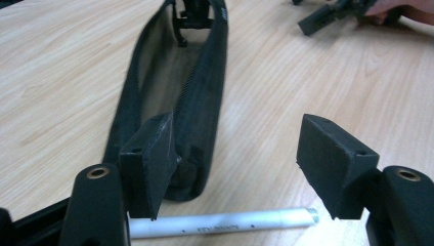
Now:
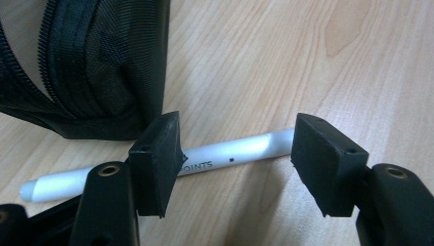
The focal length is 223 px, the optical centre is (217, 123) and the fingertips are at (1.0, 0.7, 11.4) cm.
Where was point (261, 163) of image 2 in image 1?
[273, 231]
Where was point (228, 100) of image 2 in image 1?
[252, 179]
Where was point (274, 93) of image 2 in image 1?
[286, 178]
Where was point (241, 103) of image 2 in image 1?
[261, 182]
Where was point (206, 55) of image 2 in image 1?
[238, 142]
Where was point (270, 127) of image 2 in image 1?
[281, 205]
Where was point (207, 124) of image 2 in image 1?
[235, 195]
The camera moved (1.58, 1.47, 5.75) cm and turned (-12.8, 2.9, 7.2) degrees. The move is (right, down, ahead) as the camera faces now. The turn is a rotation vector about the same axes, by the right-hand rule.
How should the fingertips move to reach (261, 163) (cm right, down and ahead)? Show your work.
In image 1: (273, 231)
Lens distortion: small
Corrected for the turn = (273, 231) rotated by (12.8, -2.9, -7.2) degrees = (267, 168)
Shift in x = 267 − 261 = 6 px, too small to triangulate
Estimated depth ≈ 11.9 cm
Right of the camera = (x − centre x) × depth ÷ focal length = (261 − 217) × 11.9 ÷ 223 = 2.3 cm
Down from the camera = (y − centre y) × depth ÷ focal length = (163 − 123) × 11.9 ÷ 223 = 2.1 cm
From the fingertips = (right, down, depth) − fingertips = (2.3, 2.1, 11.9) − (1.0, 0.7, 11.4) = (1.3, 1.4, 0.5) cm
Would the fingertips close on that exact spot? maybe
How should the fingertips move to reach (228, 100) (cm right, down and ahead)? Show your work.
In image 1: (252, 179)
Lens distortion: small
Corrected for the turn = (252, 179) rotated by (12.8, -2.9, -7.2) degrees = (243, 124)
Shift in y = 124 − 100 = 24 px
Pixels from centre = 124 − 123 = 1 px
Depth = (focal length × move down − pixels from centre × move ahead) ÷ shift = (223 × 1.47 − 1 × 5.75) ÷ 24 = (327.81 − 5.75) ÷ 24 = 322.06 ÷ 24 = 13.4 cm
Right of the camera = (x − centre x) × depth ÷ focal length = (228 − 217) × 13.4 ÷ 223 = 0.7 cm
Down from the camera = (y − centre y) × depth ÷ focal length = (100 − 123) × 13.4 ÷ 223 = -1.4 cm
From the fingertips = (right, down, depth) − fingertips = (0.7, -1.4, 13.4) − (1.0, 0.7, 11.4) = (-0.3, -2.1, 2.0) cm
Would the fingertips close on that exact spot? no
